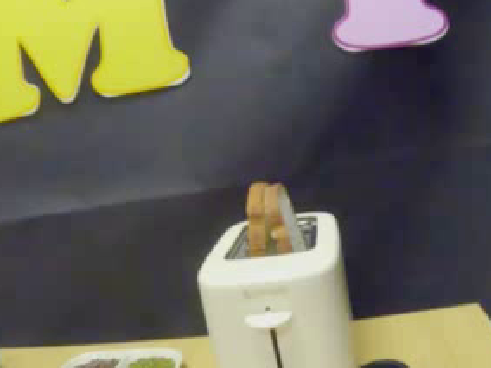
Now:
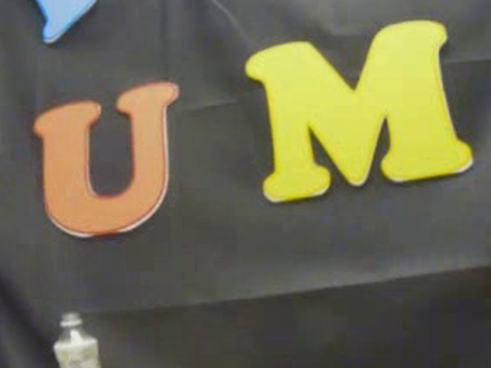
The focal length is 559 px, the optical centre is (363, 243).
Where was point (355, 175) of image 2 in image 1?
[65, 92]
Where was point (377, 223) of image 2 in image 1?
[88, 145]
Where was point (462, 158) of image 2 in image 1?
[178, 69]
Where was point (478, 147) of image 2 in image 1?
[196, 57]
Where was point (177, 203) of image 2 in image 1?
out of view
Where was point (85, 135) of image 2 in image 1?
out of view
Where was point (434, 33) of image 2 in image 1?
out of view
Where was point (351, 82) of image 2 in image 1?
out of view
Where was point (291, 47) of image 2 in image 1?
out of view
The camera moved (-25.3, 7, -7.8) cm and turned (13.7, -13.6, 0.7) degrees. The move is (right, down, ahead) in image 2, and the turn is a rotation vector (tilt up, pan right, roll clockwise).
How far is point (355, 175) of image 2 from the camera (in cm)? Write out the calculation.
Same point in image 1: (65, 92)
Lens distortion: too large to triangulate
Depth ≈ 90.1 cm
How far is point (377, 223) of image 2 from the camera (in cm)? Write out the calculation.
Same point in image 1: (88, 145)
Lens distortion: too large to triangulate
Depth ≈ 89.3 cm
